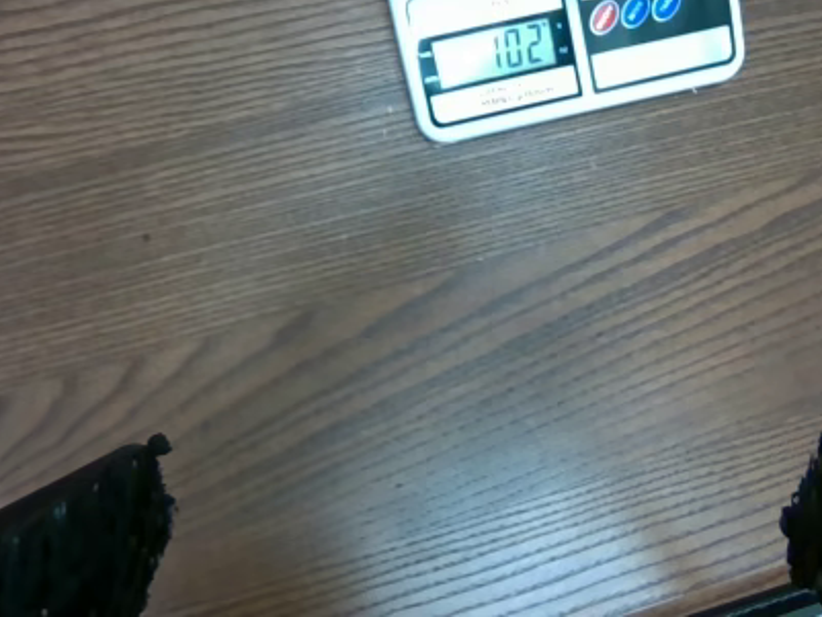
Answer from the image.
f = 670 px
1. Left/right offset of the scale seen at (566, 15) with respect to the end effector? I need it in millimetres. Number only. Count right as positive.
32
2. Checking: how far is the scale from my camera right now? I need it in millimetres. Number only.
291
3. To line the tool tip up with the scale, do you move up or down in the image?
up
